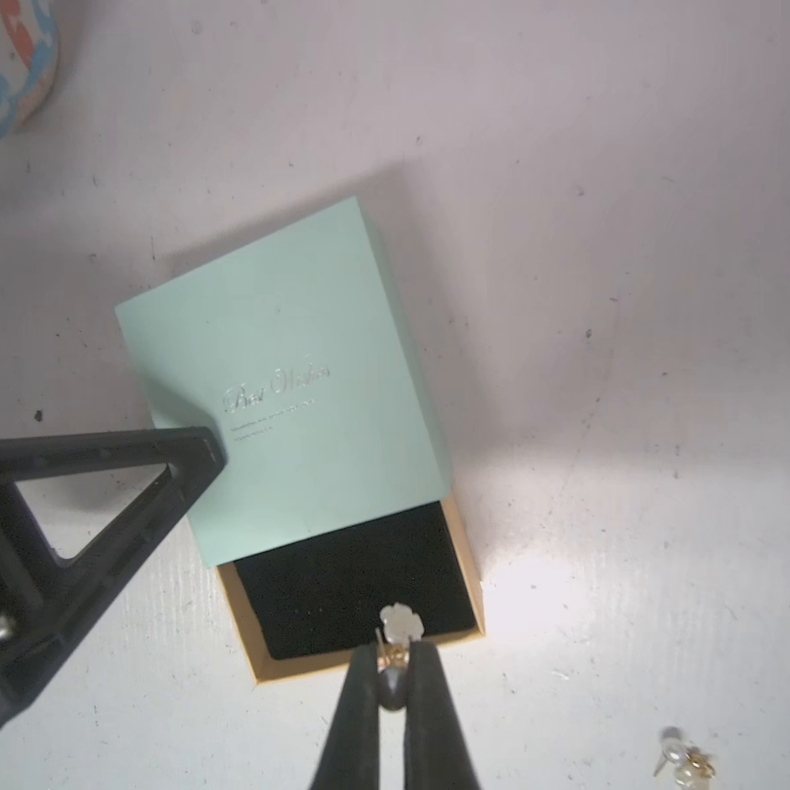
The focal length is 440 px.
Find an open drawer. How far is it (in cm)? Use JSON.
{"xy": [322, 581], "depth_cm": 17.3}
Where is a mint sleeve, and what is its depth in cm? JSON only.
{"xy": [288, 376], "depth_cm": 14.4}
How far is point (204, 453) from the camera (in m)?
0.148
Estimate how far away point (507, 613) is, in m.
0.170
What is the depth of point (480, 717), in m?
0.176
